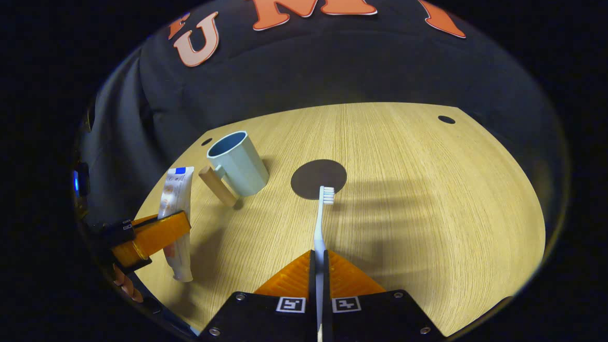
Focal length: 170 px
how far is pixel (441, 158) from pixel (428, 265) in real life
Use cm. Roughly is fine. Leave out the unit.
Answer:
22
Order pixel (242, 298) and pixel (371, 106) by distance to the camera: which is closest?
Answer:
pixel (242, 298)
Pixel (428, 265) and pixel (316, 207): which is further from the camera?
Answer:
pixel (316, 207)
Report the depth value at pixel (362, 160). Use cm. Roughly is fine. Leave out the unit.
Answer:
28
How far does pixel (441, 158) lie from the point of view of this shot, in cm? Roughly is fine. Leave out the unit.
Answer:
23
